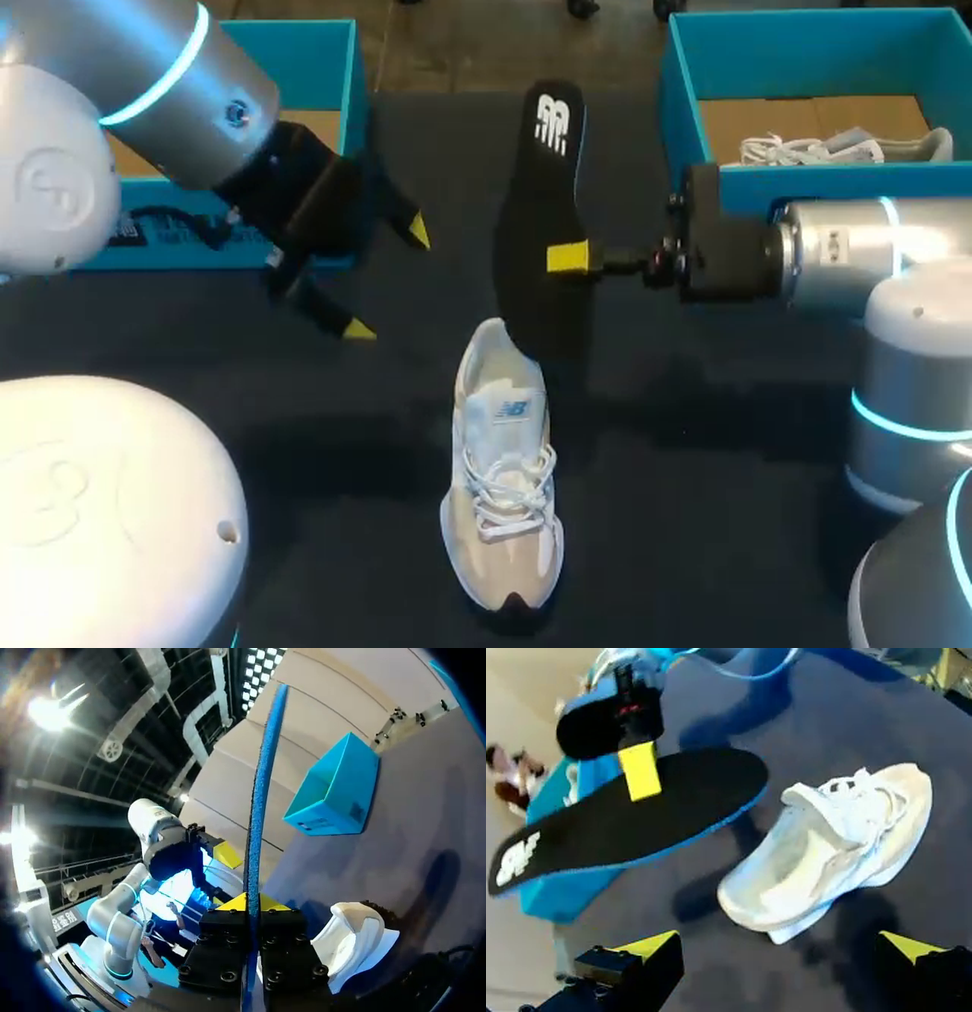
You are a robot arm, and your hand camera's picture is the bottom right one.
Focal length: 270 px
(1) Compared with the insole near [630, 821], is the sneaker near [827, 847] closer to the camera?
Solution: no
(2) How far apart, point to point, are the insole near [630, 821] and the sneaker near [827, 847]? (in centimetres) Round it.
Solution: About 17 centimetres.
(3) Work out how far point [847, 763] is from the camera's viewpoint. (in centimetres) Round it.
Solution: The depth is 37 centimetres.
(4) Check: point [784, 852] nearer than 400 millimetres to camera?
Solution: yes
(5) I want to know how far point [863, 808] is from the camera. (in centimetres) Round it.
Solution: 24 centimetres, roughly.
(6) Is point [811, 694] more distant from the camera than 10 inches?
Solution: yes
